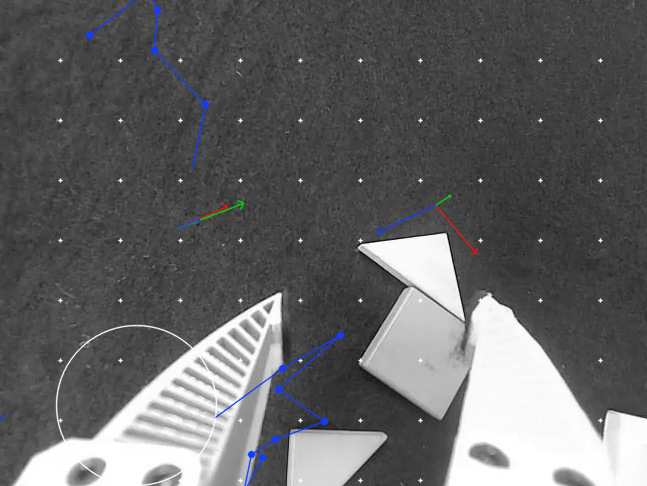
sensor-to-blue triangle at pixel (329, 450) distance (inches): 6
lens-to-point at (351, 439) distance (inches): 6
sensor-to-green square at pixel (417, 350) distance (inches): 7
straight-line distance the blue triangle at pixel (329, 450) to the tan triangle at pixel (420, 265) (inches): 3
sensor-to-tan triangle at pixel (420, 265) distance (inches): 7
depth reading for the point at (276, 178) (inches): 7
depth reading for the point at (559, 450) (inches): 3
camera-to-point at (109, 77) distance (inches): 7
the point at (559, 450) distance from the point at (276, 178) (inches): 5
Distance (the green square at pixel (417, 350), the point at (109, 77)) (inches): 6
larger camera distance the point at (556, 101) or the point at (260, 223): point at (556, 101)
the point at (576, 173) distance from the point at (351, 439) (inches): 6
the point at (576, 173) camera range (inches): 8
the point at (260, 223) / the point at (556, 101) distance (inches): 6
